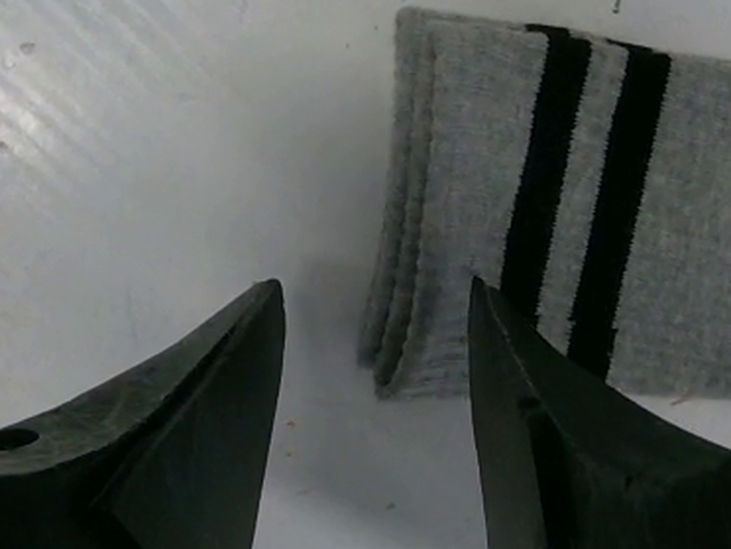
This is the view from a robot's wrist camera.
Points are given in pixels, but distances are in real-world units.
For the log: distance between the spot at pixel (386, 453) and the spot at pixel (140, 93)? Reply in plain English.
The estimated distance from the spot at pixel (140, 93) to the spot at pixel (386, 453) is 0.098 m.
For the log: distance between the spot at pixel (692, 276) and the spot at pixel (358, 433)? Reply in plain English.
The estimated distance from the spot at pixel (358, 433) to the spot at pixel (692, 276) is 0.087 m.
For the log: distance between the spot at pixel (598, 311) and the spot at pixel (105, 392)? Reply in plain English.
The estimated distance from the spot at pixel (105, 392) to the spot at pixel (598, 311) is 0.120 m.
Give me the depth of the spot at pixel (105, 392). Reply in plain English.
Measured from the camera, the spot at pixel (105, 392) is 0.095 m away.
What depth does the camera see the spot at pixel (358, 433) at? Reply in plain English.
Measured from the camera, the spot at pixel (358, 433) is 0.183 m away.
